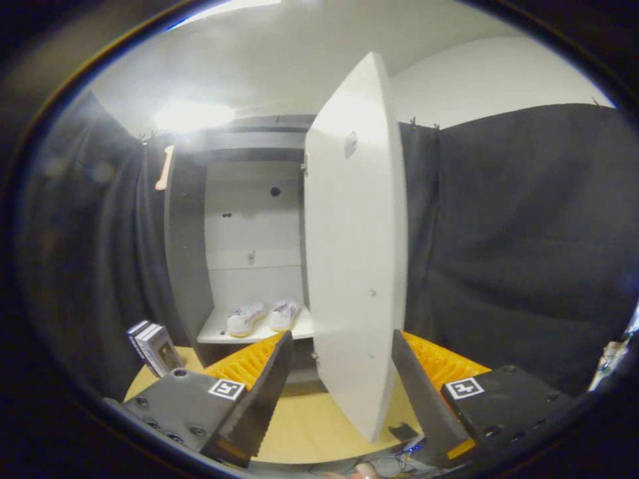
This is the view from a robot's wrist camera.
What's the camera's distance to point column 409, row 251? The distance from the camera to point column 409, row 251 is 104.1 cm.
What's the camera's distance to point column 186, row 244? The distance from the camera to point column 186, row 244 is 52.0 cm.
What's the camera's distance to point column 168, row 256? The distance from the camera to point column 168, row 256 is 39.6 cm.
